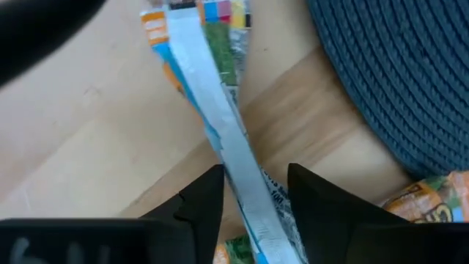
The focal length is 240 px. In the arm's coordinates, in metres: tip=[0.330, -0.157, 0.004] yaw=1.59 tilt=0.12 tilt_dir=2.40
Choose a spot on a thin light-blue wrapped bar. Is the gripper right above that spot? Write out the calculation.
Thin light-blue wrapped bar: at (227, 139)
Where the gripper would land: (258, 175)
Offset right in the image ≈ -0.015 m
Offset up in the image ≈ 0.020 m
Image right, in the arm's axes = (cos(yaw), sin(yaw)) = (cos(1.59), sin(1.59)) = (-0.019, 1.000)
Image up, in the arm's axes = (-sin(yaw), cos(yaw)) = (-1.000, -0.019)
Move = offset right * image right + offset up * image up = -0.015 * (-0.019, 1.000) + 0.020 * (-1.000, -0.019) = (-0.020, -0.015) m
Target = tip + move = (0.330, -0.157) + (-0.020, -0.015) = (0.310, -0.172) m
Distance to move = sqrt((-0.020)^2 + (-0.015)^2) = 0.025 m
Lined up (within 0.02 m)? 0.025 >= 0.02, so no
